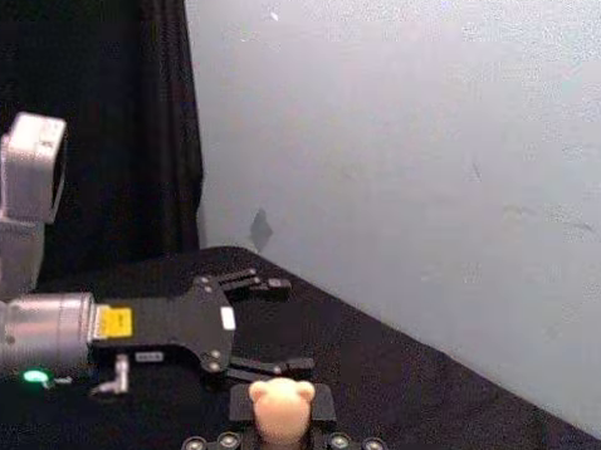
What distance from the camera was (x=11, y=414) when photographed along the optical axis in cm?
42.8

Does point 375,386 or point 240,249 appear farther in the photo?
point 240,249

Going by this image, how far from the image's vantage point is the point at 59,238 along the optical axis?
2.957ft

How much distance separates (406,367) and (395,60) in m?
0.33

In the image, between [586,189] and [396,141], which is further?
[396,141]

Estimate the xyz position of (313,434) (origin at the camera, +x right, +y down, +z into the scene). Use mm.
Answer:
(4, 60, 141)

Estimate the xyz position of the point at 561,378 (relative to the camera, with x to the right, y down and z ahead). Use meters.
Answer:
(0.234, 0.139, 0.460)

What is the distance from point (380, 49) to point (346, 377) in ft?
1.17

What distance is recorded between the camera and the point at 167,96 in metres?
0.90

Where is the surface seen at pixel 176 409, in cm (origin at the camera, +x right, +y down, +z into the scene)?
(-11.6, 17.3, 45.1)

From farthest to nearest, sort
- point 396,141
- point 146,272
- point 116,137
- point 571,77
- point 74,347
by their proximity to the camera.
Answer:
1. point 116,137
2. point 146,272
3. point 396,141
4. point 571,77
5. point 74,347

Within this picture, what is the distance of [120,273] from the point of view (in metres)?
0.74

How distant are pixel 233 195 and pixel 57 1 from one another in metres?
0.44

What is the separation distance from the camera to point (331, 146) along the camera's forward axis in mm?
652

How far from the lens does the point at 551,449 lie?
0.42 m

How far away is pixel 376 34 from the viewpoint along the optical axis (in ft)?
1.85

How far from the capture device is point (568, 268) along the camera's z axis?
440mm

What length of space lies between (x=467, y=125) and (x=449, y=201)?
0.08 metres

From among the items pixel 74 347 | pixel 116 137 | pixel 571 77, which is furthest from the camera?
pixel 116 137

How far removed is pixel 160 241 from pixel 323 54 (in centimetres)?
51.8

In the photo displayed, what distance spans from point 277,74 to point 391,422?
0.49 m

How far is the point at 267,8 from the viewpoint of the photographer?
2.327 ft
